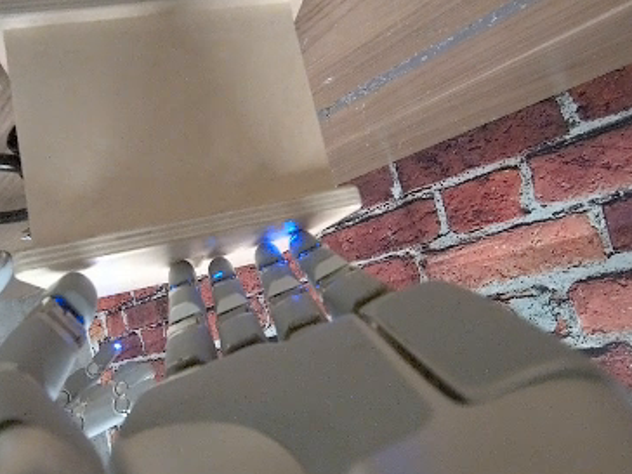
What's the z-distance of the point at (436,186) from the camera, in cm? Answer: The point at (436,186) sits about 57.7 centimeters away.
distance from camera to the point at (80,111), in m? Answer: It's about 0.136 meters away.
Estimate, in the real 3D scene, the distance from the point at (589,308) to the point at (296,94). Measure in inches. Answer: roughly 18.3 inches
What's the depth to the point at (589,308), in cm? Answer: It's roughly 50.8 centimeters from the lens.
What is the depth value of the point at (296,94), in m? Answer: Somewhere near 0.171 meters.
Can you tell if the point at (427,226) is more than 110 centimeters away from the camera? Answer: No.
